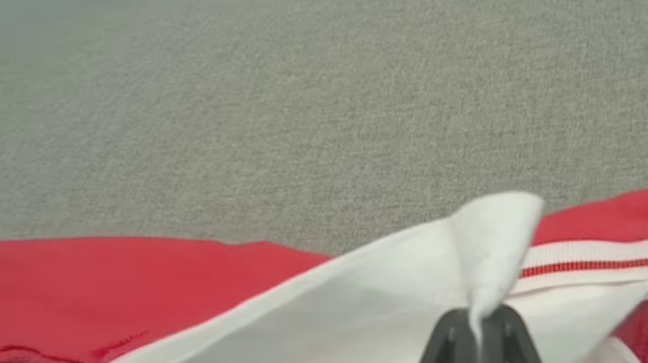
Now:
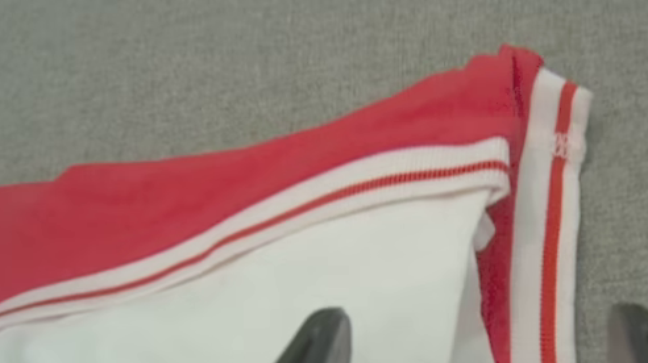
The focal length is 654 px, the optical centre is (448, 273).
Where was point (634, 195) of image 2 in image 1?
out of view
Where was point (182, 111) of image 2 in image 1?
[356, 217]
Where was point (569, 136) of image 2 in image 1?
out of view
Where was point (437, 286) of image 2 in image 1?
out of view
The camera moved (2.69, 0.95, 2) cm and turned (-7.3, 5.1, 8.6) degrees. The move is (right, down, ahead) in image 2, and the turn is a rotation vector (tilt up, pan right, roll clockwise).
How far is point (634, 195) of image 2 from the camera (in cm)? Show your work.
Match in image 1: out of view, so can't triangulate
Depth ≈ 16.0 cm
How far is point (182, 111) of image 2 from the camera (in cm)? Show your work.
Match in image 1: (356, 217)
Lens distortion: small
Corrected for the turn = (356, 217) rotated by (7.3, -5.1, -8.6) degrees = (280, 150)
Parallax in x = 280 − 182 = 98 px
Pixels from centre = 280 − 448 = -168 px
Depth = (focal length × move right − pixels from centre × move ahead) / parallax = (654 × 2.69 − (-168) × 2) / 98 = (1759.26 − (-336)) / 98 = 2095.26 / 98 = 21.4 cm
